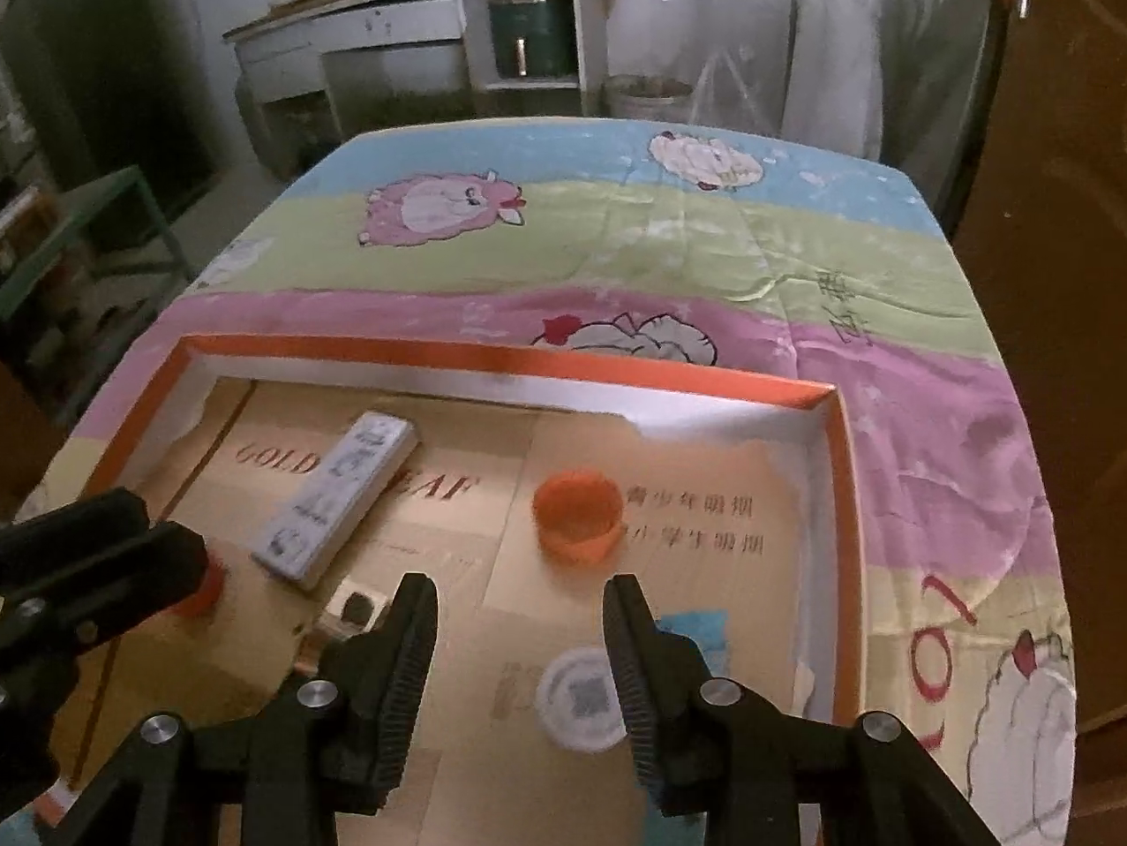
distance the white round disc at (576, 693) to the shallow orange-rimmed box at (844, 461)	4.4 inches
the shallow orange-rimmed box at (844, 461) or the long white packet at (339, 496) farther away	the long white packet
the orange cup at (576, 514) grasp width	1.1 inches
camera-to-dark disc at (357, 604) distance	6.1 inches
